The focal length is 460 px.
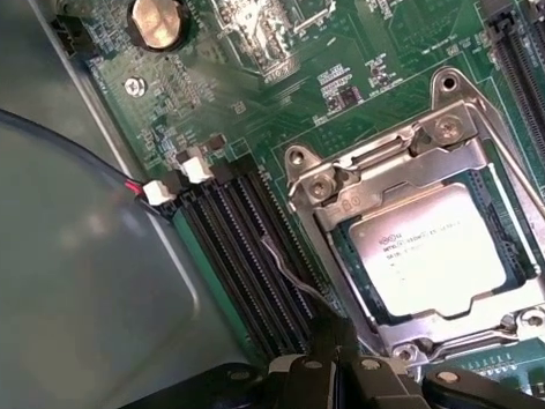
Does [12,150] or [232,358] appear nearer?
[12,150]

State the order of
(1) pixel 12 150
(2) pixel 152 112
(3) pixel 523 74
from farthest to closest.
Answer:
(2) pixel 152 112 → (1) pixel 12 150 → (3) pixel 523 74

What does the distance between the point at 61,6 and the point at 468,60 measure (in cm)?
15.4

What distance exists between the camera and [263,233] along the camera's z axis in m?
0.177

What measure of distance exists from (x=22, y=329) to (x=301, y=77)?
0.115 meters

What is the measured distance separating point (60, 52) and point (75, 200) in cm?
6.3

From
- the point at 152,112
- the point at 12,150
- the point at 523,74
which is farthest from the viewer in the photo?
the point at 152,112

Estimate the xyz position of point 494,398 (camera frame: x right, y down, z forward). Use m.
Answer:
(0.045, 0.039, 0.089)

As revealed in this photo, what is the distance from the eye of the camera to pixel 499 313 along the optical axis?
148mm

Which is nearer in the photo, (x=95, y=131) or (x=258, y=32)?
(x=258, y=32)

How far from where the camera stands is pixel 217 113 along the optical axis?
17.2 cm

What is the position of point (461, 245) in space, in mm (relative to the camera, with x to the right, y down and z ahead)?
(62, 13, 146)

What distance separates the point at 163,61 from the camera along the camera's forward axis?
0.174 meters

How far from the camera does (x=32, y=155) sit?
154 mm

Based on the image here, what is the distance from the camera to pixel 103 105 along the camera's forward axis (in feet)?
0.617

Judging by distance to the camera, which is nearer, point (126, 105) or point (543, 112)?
point (543, 112)

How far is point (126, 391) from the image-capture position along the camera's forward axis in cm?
14.9

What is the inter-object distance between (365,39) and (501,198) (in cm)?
6.7

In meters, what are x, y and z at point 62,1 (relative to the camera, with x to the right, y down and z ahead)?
(-0.082, -0.080, 0.182)

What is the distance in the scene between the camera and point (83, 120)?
18.0 cm

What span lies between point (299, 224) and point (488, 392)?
93 millimetres

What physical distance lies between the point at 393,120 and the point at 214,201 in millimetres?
74

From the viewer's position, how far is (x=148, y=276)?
6.93 inches
